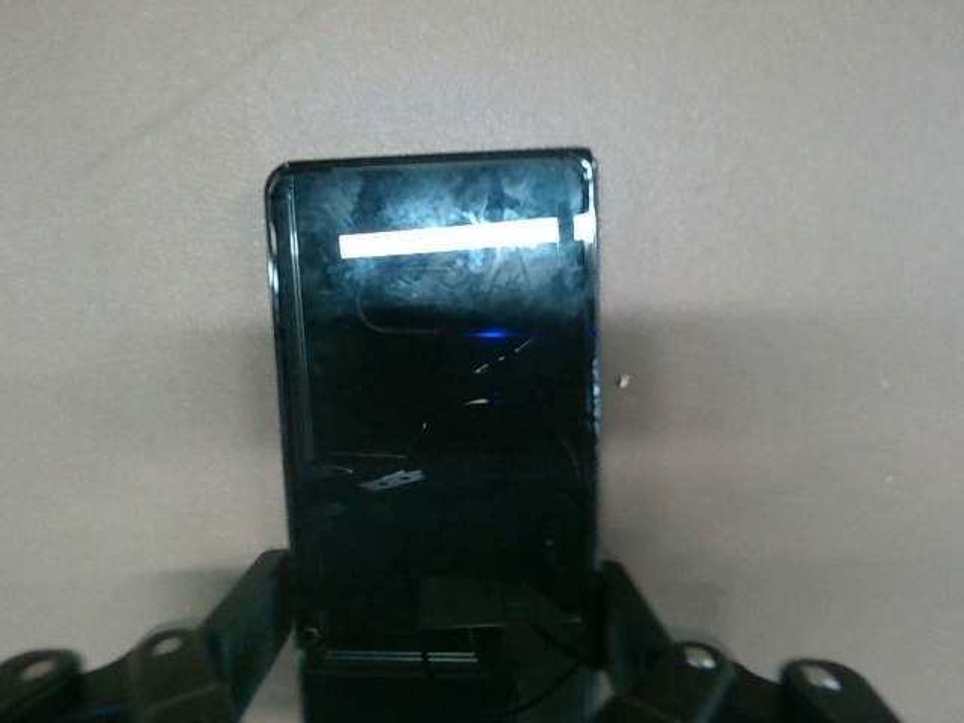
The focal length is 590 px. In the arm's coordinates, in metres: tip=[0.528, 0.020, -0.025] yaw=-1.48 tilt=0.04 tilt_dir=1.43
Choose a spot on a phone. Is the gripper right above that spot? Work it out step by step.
Phone: at (439, 392)
Where the gripper would land: (447, 576)
Offset right in the image ≈ 0.003 m
Offset up in the image ≈ 0.057 m
Image right, in the arm's axes = (cos(yaw), sin(yaw)) = (cos(-1.48), sin(-1.48)) = (0.091, -0.996)
Image up, in the arm's axes = (-sin(yaw), cos(yaw)) = (0.996, 0.091)
Move = offset right · image right + offset up · image up = 0.003 · (0.091, -0.996) + 0.057 · (0.996, 0.091) = (0.057, 0.002) m
Target = tip + move = (0.528, 0.020) + (0.057, 0.002) = (0.585, 0.022) m
Length of the move = √(0.057² + 0.002²) = 0.057 m
Lined up (within 0.02 m)? 0.057 ≥ 0.02, so no
